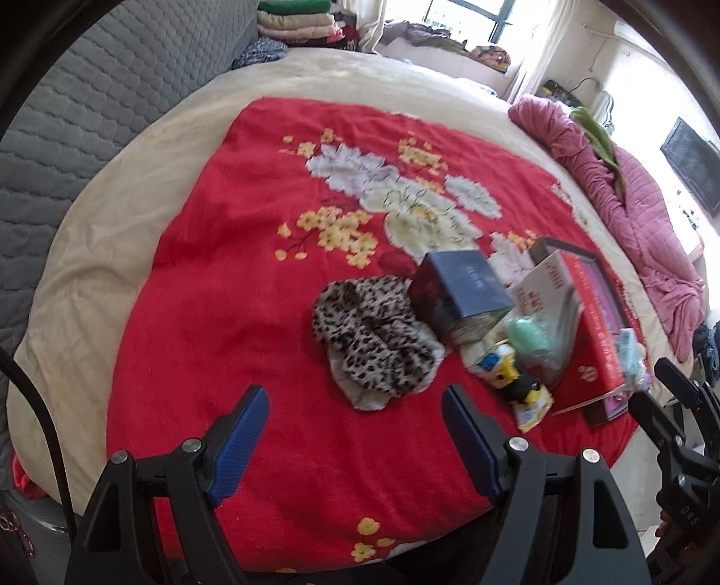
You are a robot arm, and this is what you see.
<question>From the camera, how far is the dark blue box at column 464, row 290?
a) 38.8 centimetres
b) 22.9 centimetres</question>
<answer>b)</answer>
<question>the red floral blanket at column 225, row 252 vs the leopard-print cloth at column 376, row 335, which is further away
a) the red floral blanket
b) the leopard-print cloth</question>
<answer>a)</answer>
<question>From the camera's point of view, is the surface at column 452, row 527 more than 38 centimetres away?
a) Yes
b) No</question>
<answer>b)</answer>
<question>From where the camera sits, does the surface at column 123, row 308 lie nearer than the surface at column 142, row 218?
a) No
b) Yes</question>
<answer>b)</answer>
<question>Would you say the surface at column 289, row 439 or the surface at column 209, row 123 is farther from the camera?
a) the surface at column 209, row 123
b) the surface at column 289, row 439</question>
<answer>a)</answer>
